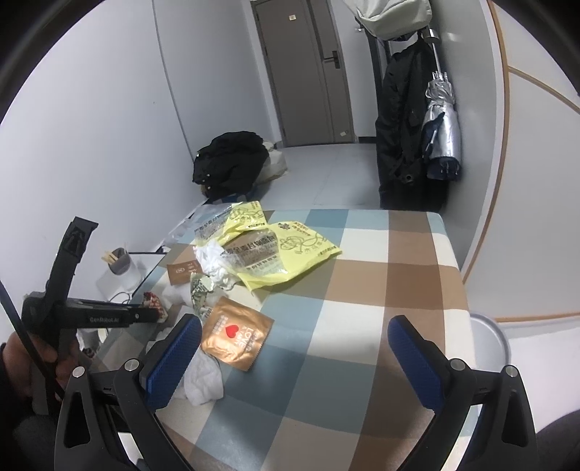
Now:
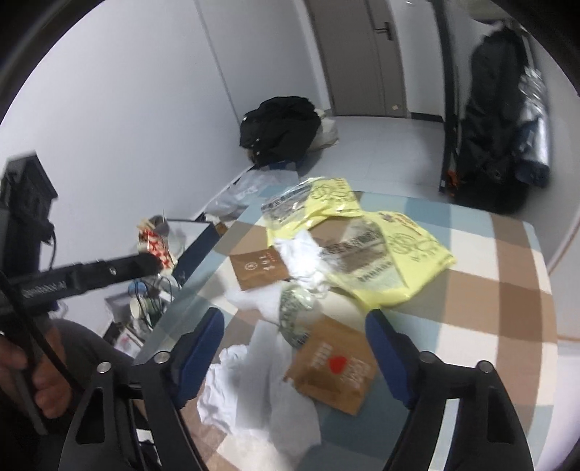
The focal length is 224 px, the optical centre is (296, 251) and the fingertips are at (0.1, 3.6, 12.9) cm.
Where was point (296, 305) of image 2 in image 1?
[201, 288]
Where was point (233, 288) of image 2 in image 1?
[167, 287]
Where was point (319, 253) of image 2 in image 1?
[221, 253]
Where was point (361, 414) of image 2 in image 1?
[252, 370]
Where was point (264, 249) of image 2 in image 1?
[193, 260]
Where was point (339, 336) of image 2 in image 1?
[233, 310]
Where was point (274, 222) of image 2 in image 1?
[203, 240]
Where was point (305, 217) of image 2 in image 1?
[222, 233]
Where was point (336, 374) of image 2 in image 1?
[231, 339]
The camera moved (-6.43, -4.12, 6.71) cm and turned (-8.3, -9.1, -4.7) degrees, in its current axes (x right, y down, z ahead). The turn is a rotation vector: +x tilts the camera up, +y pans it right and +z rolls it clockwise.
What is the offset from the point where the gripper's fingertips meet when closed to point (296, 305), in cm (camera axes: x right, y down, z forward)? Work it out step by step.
Match in image 1: (201, 288)
Lens distortion: small
Corrected for the turn = (201, 288) rotated by (8.3, 9.1, 4.7) degrees = (240, 248)
Disparity in y = 248 - 305 = -57 px
Pixels from centre = 248 - 251 = -3 px
Depth = (focal length · move down - pixels from centre · move ahead) / disparity = (224 · (-4.12) - (-3) · 6.71) / (-57) = (-922.88 - (-20.13)) / (-57) = -902.75 / (-57) = 15.8 cm
Right of the camera = (x - centre x) · depth / focal length = (296 - 296) · 15.8 / 224 = 0.0 cm
Down from the camera = (y - centre y) · depth / focal length = (305 - 251) · 15.8 / 224 = 3.8 cm
Offset = (right, down, depth) - fingertips = (0.0, 3.8, 15.8) - (0.1, 3.6, 12.9) = (-0.1, 0.2, 2.9) cm
Between the fingers? no
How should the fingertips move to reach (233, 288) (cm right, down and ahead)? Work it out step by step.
Match in image 1: (167, 287)
Lens distortion: large, but it mostly cancels out here
Corrected for the turn = (167, 287) rotated by (8.3, 9.1, 4.7) degrees = (211, 244)
Disparity in y = 244 - 288 = -44 px
Pixels from centre = 244 - 251 = -7 px
Depth = (focal length · move down - pixels from centre · move ahead) / disparity = (224 · (-4.12) - (-7) · 6.71) / (-44) = (-922.88 - (-46.97)) / (-44) = -875.91 / (-44) = 19.9 cm
Right of the camera ≈ -5.8 cm
Down from the camera ≈ 3.5 cm
Offset = (right, down, depth) - fingertips = (-5.8, 3.5, 19.9) - (0.1, 3.6, 12.9) = (-5.9, -0.1, 7.0) cm
Between the fingers? no
